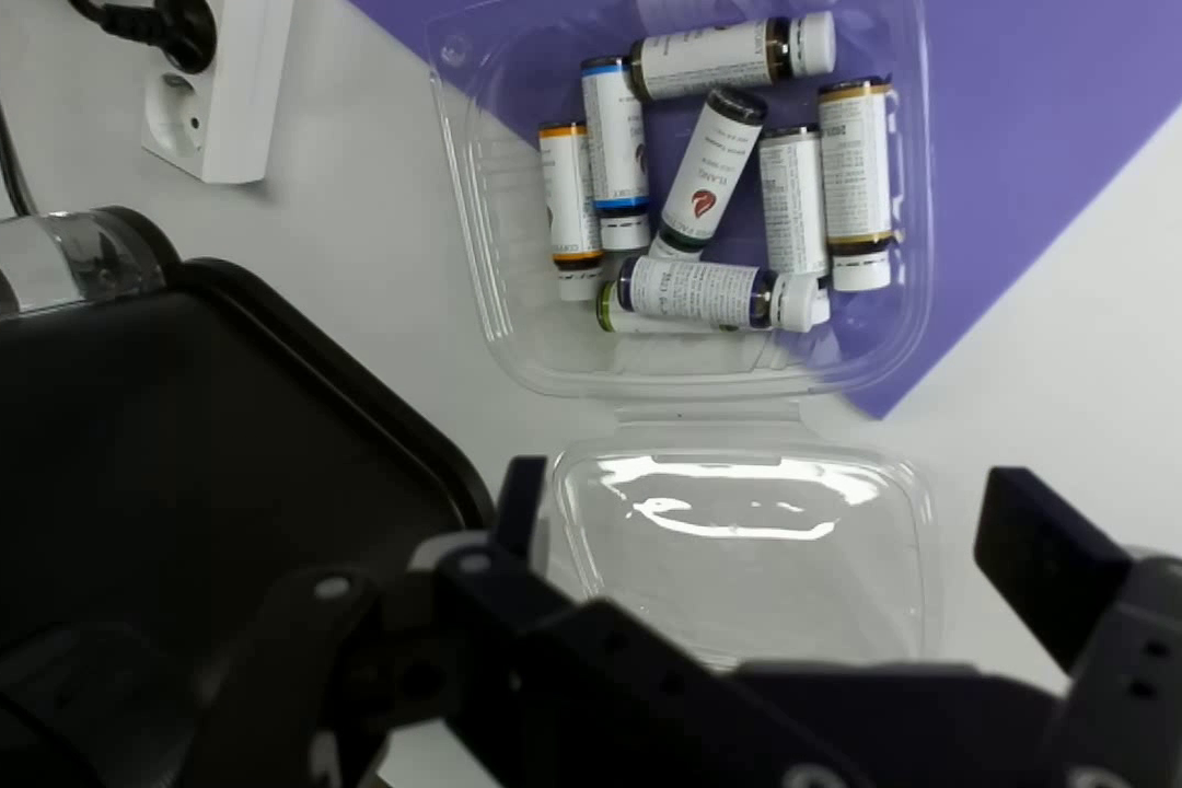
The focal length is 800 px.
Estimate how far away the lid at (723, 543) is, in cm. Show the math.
Real size ≈ 18.3 cm
Edge pixels: (572, 550), (928, 534)
Size in the image = √((928 − 572)² + (550 − 534)²) = 356 px
Depth = focal length × real size / size in the image = 800 × 18.3 / 356 = 41.1 cm
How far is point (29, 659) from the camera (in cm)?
26.3
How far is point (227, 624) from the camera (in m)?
0.324
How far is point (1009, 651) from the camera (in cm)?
36.3
